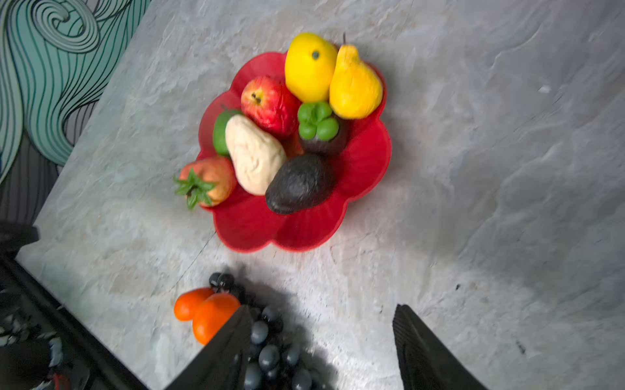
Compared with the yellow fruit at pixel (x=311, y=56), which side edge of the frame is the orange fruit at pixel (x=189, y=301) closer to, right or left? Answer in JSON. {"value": "left"}
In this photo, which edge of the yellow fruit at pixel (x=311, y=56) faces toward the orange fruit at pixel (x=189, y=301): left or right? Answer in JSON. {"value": "left"}
